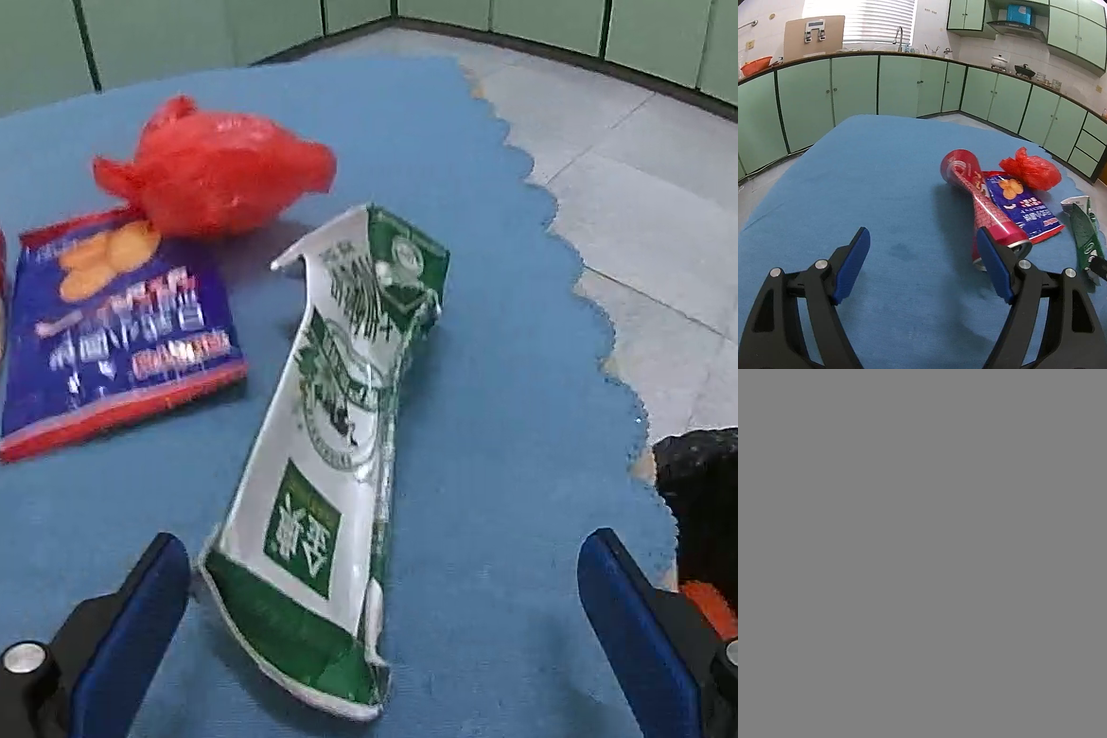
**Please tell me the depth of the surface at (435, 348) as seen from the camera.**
around 193 millimeters

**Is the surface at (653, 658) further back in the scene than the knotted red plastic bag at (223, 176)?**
no

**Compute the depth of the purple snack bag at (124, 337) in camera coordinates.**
around 190 millimeters

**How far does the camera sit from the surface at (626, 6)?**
around 1534 millimeters

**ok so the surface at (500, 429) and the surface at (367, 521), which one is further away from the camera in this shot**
the surface at (500, 429)

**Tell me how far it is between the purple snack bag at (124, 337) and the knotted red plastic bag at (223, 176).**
around 69 millimeters

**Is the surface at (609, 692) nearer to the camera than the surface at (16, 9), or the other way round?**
the surface at (609, 692)

